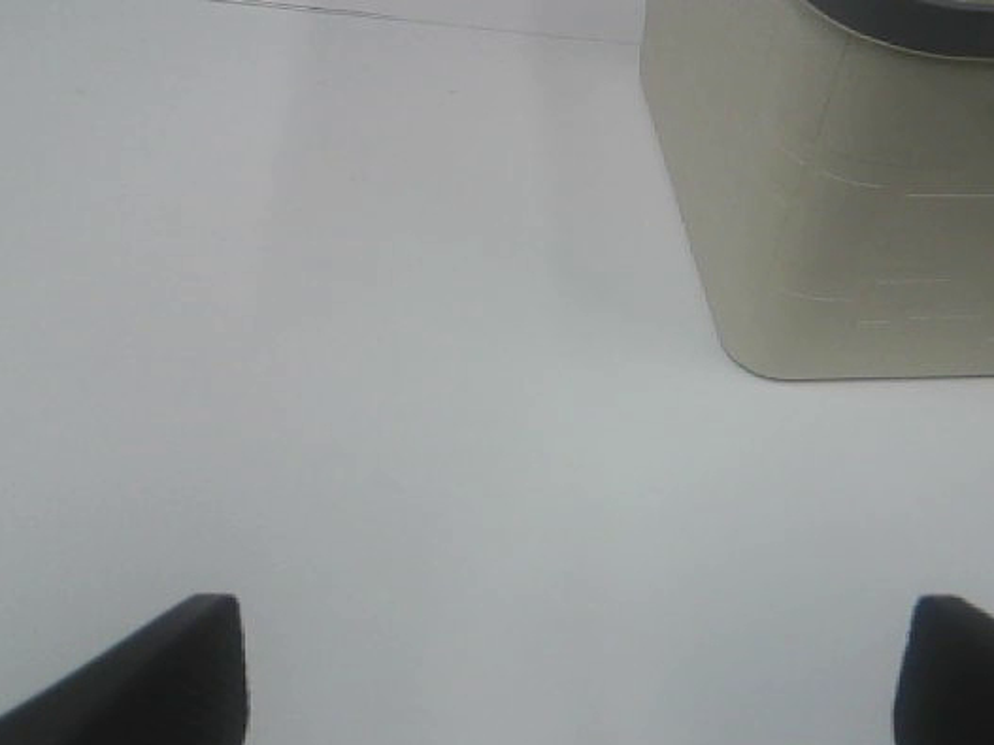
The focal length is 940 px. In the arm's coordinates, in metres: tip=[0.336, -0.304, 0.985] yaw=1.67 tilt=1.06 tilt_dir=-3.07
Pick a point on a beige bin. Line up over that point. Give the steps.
Beige bin: pixel (894, 208)
Spot straight below the gripper: below the image
Error right in the image: about 0.141 m
Error up in the image: about 0.258 m
Image right, in the arm's axes = (cos(yaw), sin(yaw)) = (cos(1.67), sin(1.67)) = (-0.099, 0.995)
Image up, in the arm's axes = (-sin(yaw), cos(yaw)) = (-0.995, -0.099)
Move = error right * image right + error up * image up = 0.141 * (-0.099, 0.995) + 0.258 * (-0.995, -0.099) = (-0.271, 0.115) m
Target = tip + move = (0.336, -0.304) + (-0.271, 0.115) = (0.065, -0.189) m
Distance to move = sqrt((-0.271)^2 + 0.115^2) = 0.294 m
Lined up to begin with (within 0.02 m)? 0.294 >= 0.02, so no
